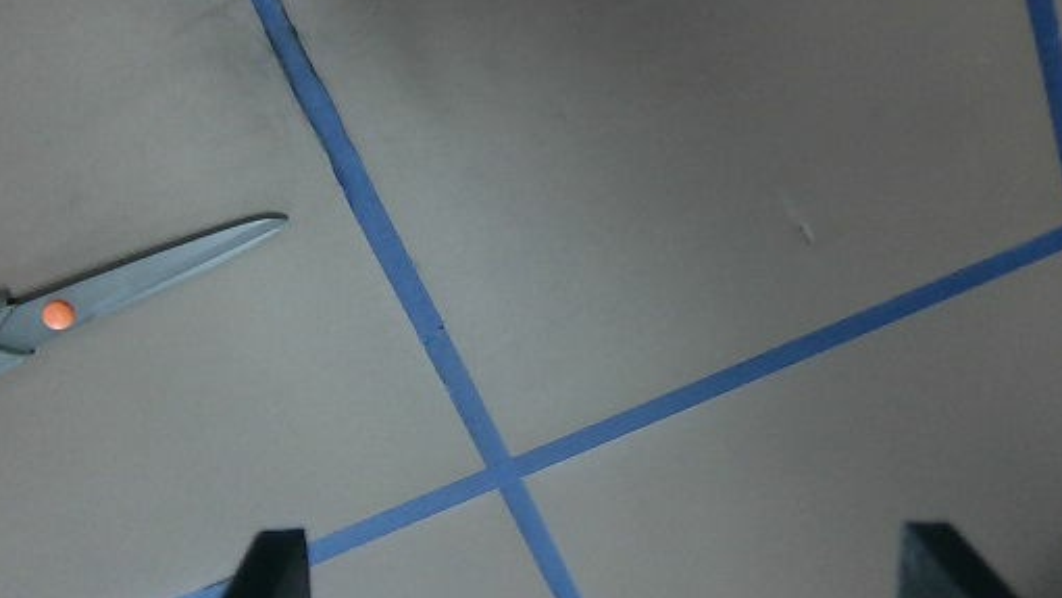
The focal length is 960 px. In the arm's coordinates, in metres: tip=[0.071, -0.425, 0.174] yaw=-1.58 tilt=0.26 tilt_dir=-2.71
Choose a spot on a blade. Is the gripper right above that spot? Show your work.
Blade: pixel (96, 294)
Going straight down, the gripper lands at: (497, 193)
Offset right in the picture ≈ -0.137 m
Offset up in the picture ≈ -0.028 m
Picture right, in the arm's axes = (cos(yaw), sin(yaw)) = (cos(-1.58), sin(-1.58)) = (-0.009, -1.000)
Picture up, in the arm's axes = (-sin(yaw), cos(yaw)) = (1.000, -0.009)
Move = offset right × picture right + offset up × picture up = -0.137 × (-0.009, -1.000) + (-0.028) × (1.000, -0.009) = (-0.027, 0.137) m
Goal = tip + move = (0.071, -0.425) + (-0.027, 0.137) = (0.044, -0.288) m
Distance to move = √((-0.027)² + 0.137²) = 0.140 m
Lined up (within 0.02 m)? 0.140 ≥ 0.02, so no
